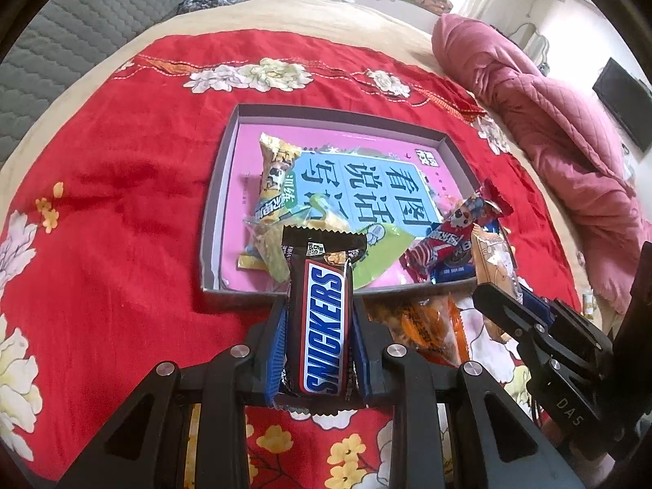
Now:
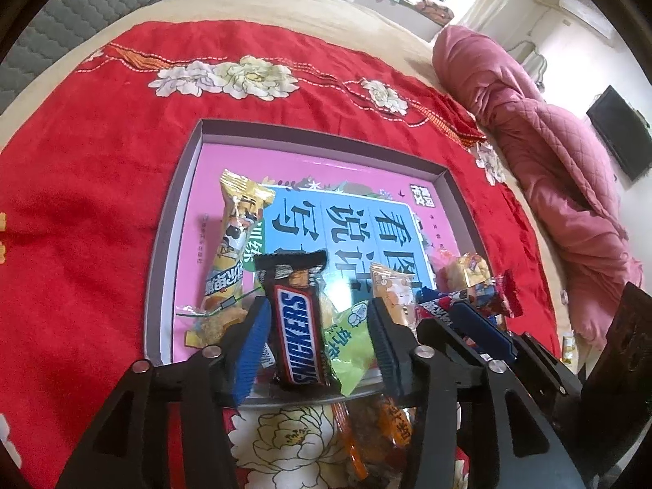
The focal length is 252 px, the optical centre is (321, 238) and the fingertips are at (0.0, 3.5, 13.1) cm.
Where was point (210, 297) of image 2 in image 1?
[260, 221]
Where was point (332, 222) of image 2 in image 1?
[350, 175]
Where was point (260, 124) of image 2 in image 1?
[285, 105]
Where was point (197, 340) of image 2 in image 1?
[249, 259]
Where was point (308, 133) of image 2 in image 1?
[325, 111]
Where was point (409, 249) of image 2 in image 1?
[417, 196]
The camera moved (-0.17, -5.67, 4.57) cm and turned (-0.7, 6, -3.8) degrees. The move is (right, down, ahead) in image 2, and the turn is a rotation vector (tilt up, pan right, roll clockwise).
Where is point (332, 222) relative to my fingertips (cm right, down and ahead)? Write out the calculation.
Match in image 1: (350, 175)
Lens distortion: small
Corrected for the turn = (350, 175) rotated by (0.7, -6, 3.8) degrees = (328, 173)
Parallax in y = 173 - 222 = -49 px
Pixels from centre = 173 - 238 = -65 px
Depth = (focal length * move down - pixels from centre * move ahead) / parallax = (252 * (-5.67) - (-65) * 4.57) / (-49) = (-1428.84 - (-297.05)) / (-49) = -1131.79 / (-49) = 23.1 cm
Right of the camera = (x - centre x) * depth / focal length = (332 - 321) * 23.1 / 252 = 1.0 cm
Down from the camera = (y - centre y) * depth / focal length = (222 - 238) * 23.1 / 252 = -1.5 cm
From the fingertips = (right, down, depth) - fingertips = (1.0, -1.5, 23.1) - (0.0, 3.5, 13.1) = (1.0, -5.0, 10.0) cm
Would the fingertips close on that exact spot? no
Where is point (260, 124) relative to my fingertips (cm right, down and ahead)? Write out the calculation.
Match in image 1: (285, 105)
Lens distortion: too large to triangulate
Estimated depth ≈ 21.6 cm
Right of the camera ≈ -5.7 cm
Down from the camera ≈ -10.7 cm
From the fingertips = (right, down, depth) - fingertips = (-5.7, -10.7, 21.6) - (0.0, 3.5, 13.1) = (-5.7, -14.2, 8.5) cm
Would the fingertips close on that exact spot? no
